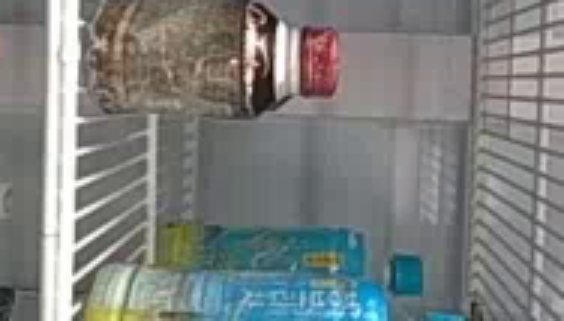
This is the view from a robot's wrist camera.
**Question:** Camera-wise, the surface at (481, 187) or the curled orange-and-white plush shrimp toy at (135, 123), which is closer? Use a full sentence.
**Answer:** I can't see the curled orange-and-white plush shrimp toy here.

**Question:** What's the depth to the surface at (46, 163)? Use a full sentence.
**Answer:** The surface at (46, 163) appears at a camera distance of 312 millimetres.

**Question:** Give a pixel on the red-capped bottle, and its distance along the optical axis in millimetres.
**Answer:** (190, 55), 323 millimetres

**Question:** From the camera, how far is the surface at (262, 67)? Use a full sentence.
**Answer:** The surface at (262, 67) appears at a camera distance of 328 millimetres.

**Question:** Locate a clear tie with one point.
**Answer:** The camera can't see the clear tie from here.

